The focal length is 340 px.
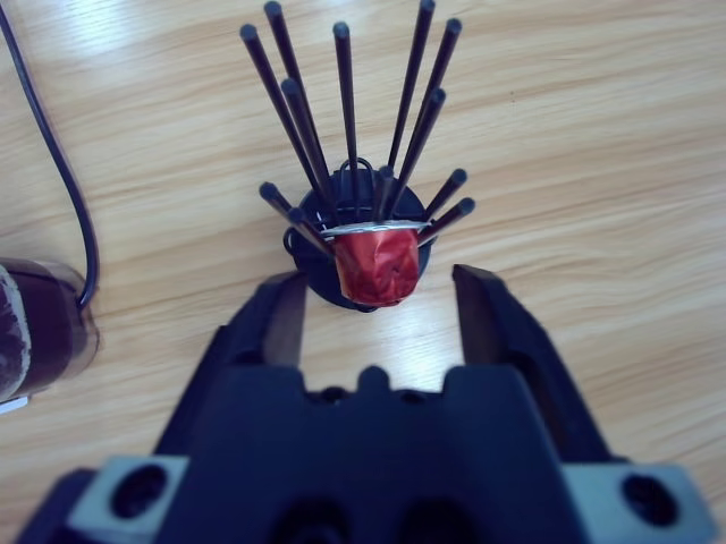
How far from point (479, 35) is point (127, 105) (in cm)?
29.1

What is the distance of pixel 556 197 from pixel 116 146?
0.359 metres

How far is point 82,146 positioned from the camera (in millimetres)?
262

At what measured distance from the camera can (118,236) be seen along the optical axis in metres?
0.263

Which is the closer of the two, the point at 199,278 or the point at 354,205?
the point at 354,205

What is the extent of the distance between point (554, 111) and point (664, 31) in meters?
0.138

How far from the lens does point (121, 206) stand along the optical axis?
26.3 centimetres

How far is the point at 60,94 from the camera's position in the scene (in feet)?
0.854

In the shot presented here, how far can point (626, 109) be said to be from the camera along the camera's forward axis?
0.286 metres

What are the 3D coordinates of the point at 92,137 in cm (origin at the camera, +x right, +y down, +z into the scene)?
(-22.1, -12.0, 26.2)

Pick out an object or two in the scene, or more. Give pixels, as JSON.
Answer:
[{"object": "red capsule", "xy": [374, 262]}]

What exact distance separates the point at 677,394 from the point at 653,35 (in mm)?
319

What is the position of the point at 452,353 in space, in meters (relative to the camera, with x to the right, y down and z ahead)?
(0.065, 0.053, 0.277)

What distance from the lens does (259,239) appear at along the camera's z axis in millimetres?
269

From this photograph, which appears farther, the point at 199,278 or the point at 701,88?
the point at 701,88

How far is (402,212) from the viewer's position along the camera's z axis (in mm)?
260

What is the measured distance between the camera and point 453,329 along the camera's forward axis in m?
0.277

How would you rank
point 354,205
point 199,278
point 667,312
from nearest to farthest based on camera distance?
point 354,205 → point 199,278 → point 667,312
